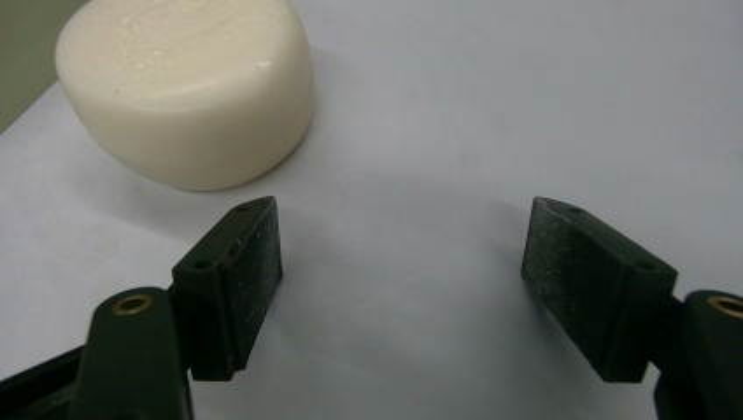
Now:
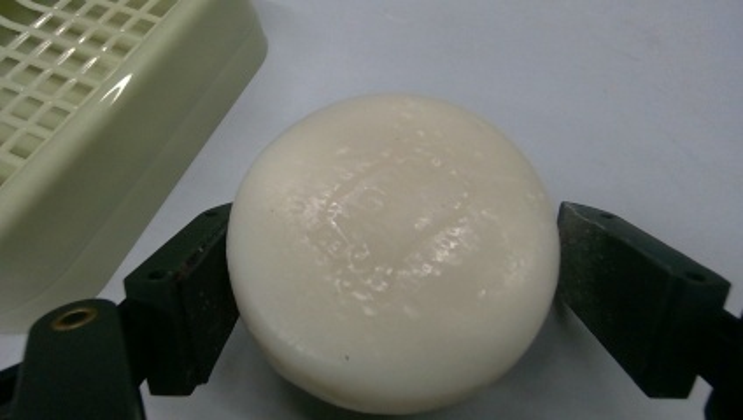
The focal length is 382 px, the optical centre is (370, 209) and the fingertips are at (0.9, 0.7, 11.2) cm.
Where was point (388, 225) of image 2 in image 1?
[169, 26]
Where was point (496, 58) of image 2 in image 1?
out of view
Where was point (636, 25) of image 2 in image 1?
out of view
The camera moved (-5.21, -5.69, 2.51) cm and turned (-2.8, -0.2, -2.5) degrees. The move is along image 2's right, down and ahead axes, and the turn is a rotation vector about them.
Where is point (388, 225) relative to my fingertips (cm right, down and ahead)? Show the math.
Same point in image 1: (169, 26)
Lens distortion: small
Without the rotation = (169, 26) rotated by (2.8, 0.2, 2.5) degrees = (174, -6)
Shift in y = -6 - 225 = -231 px
Pixels from centre = -6 - 209 = -215 px
Depth = (focal length × move down - pixels from centre × move ahead) / shift = (382 × (-5.69) - (-215) × 2.51) / (-231) = (-2173.58 - (-539.65)) / (-231) = -1633.93 / (-231) = 7.1 cm
Right of the camera = (x - centre x) × depth / focal length = (388 - 370) × 7.1 / 382 = 0.3 cm
Down from the camera = (y - centre y) × depth / focal length = (225 - 209) × 7.1 / 382 = 0.3 cm
From the fingertips = (right, down, depth) - fingertips = (0.3, 0.3, 7.1) - (0.9, 0.7, 11.2) = (-0.6, -0.4, -4.1) cm
If I closed now, would that point be between the fingertips? maybe
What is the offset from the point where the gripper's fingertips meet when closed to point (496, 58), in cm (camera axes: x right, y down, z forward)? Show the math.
Same point in image 1: out of view, so can't triangulate
Depth by eye ≈ 13.9 cm
Right of the camera = (x - centre x) × depth / focal length = (496 - 370) × 13.9 / 382 = 4.6 cm
Down from the camera = (y - centre y) × depth / focal length = (58 - 209) × 13.9 / 382 = -5.5 cm
From the fingertips = (right, down, depth) - fingertips = (4.6, -5.5, 13.9) - (0.9, 0.7, 11.2) = (3.7, -6.2, 2.7) cm
If I closed now, would that point be between the fingertips? no
